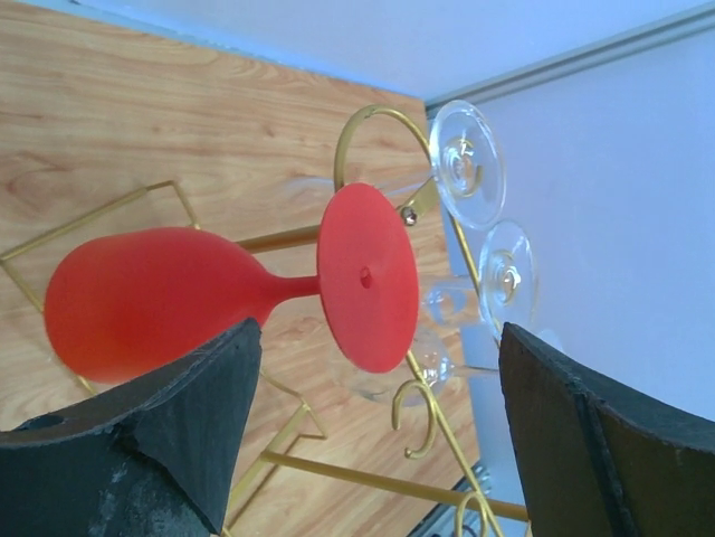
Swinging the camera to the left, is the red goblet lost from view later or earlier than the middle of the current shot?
later

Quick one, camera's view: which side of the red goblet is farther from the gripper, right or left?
left

